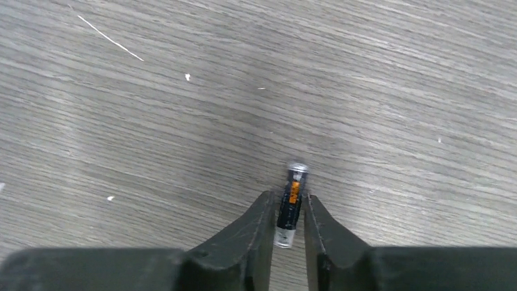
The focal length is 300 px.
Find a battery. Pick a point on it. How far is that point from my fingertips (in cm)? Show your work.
Where the fingertips would meet: pixel (288, 202), depth ≈ 14.9 cm
Battery: pixel (298, 170), depth ≈ 15.1 cm
Ahead = object depth - fingertip depth = 15.1 - 14.9 = 0.2 cm
Right of the fingertips ≈ 0.5 cm
Down from the fingertips ≈ -1.5 cm
Total distance = sqrt(ahead^2 + right^2 + down^2) = sqrt(0.2^2 + 0.5^2 + (-1.5)^2) = 1.6 cm
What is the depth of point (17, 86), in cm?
14.7
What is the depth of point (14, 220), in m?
0.153
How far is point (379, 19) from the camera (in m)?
0.145
